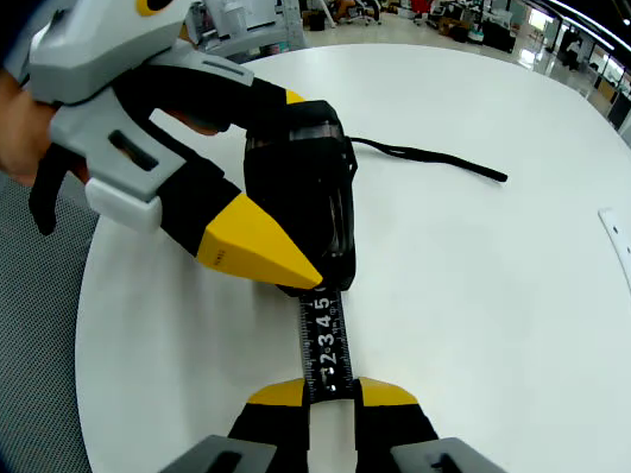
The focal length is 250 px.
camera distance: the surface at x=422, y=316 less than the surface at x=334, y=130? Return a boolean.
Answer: false
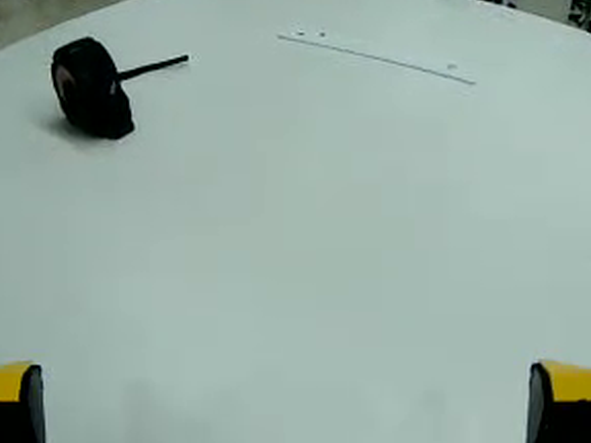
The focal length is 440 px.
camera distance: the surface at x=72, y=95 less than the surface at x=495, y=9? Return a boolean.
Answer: true
